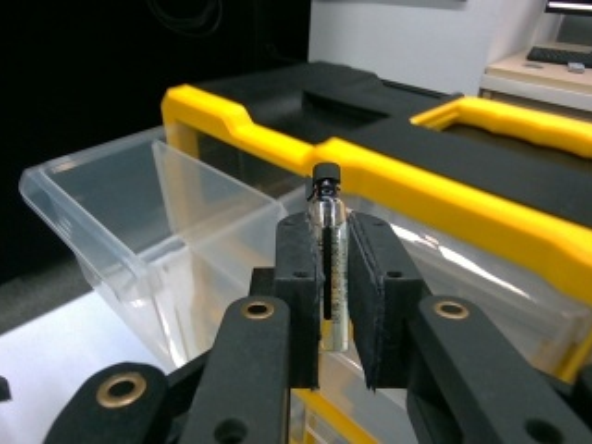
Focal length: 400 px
pixel (587, 39) or pixel (267, 91) nearer to camera
Answer in a sentence.
The closer one is pixel (267, 91).
Can you tell how far pixel (91, 317) is from the camera? Use millimetres. Roughly is fine. Tell me briefly.
Depth: 506 millimeters.
Estimate depth: pixel (452, 172). Use millimetres. Roughly is fine. Tell me briefly.
Depth: 165 millimeters.
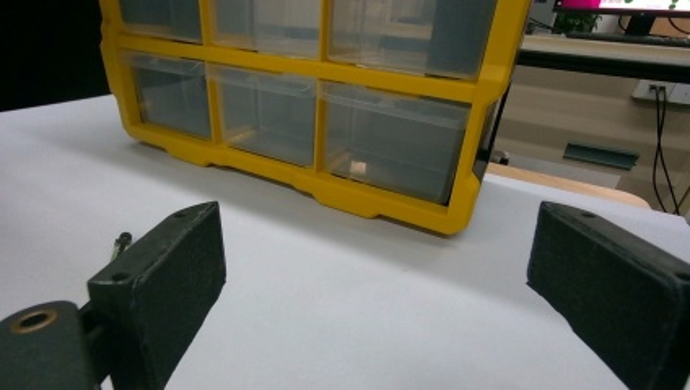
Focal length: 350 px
pixel (467, 327) or pixel (386, 25) nearer to camera
Answer in a sentence.
The closer one is pixel (467, 327).
Can you tell how far pixel (575, 39) is from the camera? Use millimetres. Roughly is fine. Tell me briefly.
Depth: 1195 millimeters.
Estimate depth: pixel (366, 320). Use millimetres. Roughly is fine. Tell me briefly.
Depth: 203 millimeters.
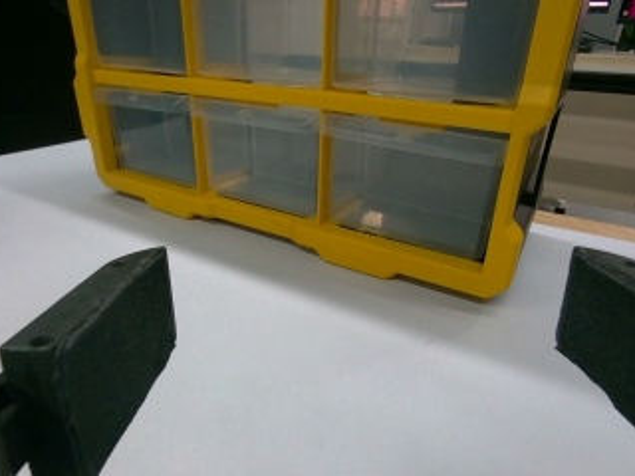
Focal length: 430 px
pixel (42, 205) or pixel (308, 314) nearer to camera
Answer in a sentence.
The closer one is pixel (308, 314).
Can you tell how far pixel (268, 417) is from the camera? Use millimetres. Roughly is fine. Tell me briefly.
Depth: 189 millimeters.
Estimate depth: pixel (316, 431). Use millimetres. Roughly is fine. Tell me briefly.
Depth: 183 millimeters.
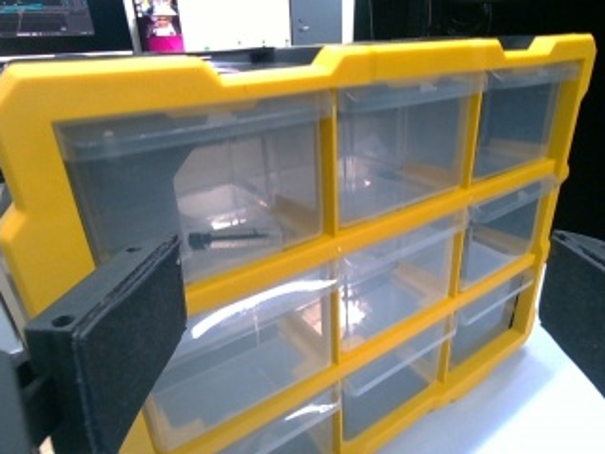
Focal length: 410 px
pixel (439, 146) or pixel (169, 104) nearer to camera
Answer in a sentence.
The closer one is pixel (169, 104).
Can you tell how far pixel (339, 216) is from the camera? Use millimetres. Roughly is fine. Tell me briefly.
Depth: 237 millimeters.
Estimate depth: pixel (397, 316). Use millimetres. Roughly is fine. Tell me briefly.
Depth: 306 millimeters.
